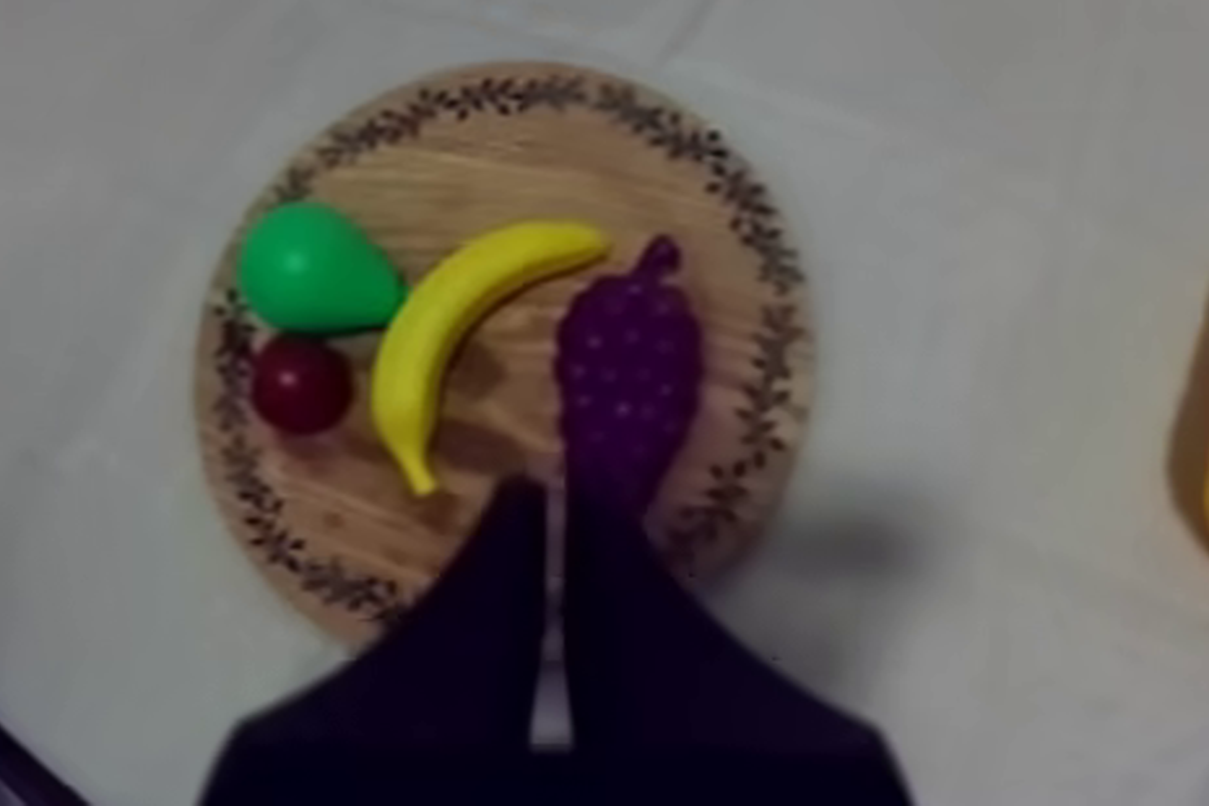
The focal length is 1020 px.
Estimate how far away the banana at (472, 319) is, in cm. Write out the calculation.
Actual span ≈ 12.5 cm
Edges: (386, 440), (544, 221)
Span in the image = sqrt((544 - 386)^2 + (440 - 221)^2) = 270 px
Depth = focal length * actual span / span in the image = 1020 * 12.5 / 270 = 47.2 cm
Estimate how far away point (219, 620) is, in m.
0.45
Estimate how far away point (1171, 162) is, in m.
0.47
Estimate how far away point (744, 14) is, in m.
0.53
